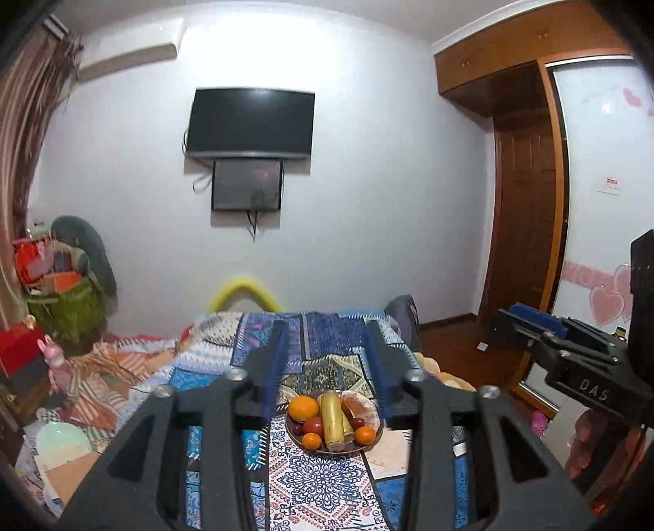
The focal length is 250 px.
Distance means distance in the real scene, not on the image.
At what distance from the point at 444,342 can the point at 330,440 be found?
5.937ft

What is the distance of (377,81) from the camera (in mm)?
1420

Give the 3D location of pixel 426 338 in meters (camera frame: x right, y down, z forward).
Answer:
(0.820, 0.625, 1.908)

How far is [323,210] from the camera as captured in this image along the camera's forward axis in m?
1.521

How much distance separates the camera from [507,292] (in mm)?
1772

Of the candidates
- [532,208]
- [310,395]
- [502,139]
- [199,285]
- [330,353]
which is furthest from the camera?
[502,139]

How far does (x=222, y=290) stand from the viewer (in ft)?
4.691

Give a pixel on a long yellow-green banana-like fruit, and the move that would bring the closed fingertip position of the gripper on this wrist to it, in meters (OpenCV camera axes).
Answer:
(332,421), offset (0.008, 0.233, 0.234)

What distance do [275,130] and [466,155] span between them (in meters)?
1.595

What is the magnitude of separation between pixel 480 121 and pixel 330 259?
1.957 metres

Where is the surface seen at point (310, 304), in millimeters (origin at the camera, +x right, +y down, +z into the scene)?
(-116, 270, 1630)

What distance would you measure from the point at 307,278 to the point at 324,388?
106.4 cm

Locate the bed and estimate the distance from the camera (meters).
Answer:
(327, 339), 0.748 meters

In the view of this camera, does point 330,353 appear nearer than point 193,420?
No

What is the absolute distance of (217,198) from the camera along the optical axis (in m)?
1.246

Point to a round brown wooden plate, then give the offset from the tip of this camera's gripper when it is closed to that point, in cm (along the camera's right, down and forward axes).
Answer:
(378, 436), offset (9.5, 28.6, 24.7)

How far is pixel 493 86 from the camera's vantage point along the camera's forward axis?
1.178 m

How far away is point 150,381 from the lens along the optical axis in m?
0.431

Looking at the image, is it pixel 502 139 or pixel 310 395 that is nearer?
pixel 310 395

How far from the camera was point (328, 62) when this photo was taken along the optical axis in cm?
129.2
